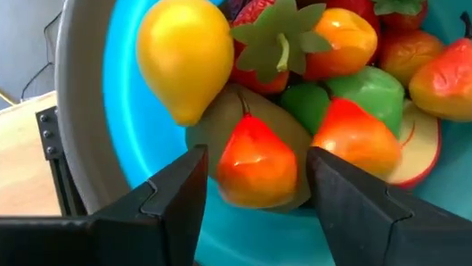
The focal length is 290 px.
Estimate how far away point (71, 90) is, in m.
0.107
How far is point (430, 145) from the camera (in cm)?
12.5
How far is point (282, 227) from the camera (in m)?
0.120
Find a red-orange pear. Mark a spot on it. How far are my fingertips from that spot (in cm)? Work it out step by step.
Where the fingertips would meet: at (257, 163), depth ≈ 11.0 cm
Red-orange pear: at (254, 162), depth ≈ 9.9 cm
Ahead = object depth - fingertip depth = 9.9 - 11.0 = -1.1 cm
Right of the fingertips ≈ -0.2 cm
Down from the fingertips ≈ -0.2 cm
Straight-line distance = √(ahead² + right² + down²) = √((-1.1)² + (-0.2)² + (-0.2)²) = 1.1 cm
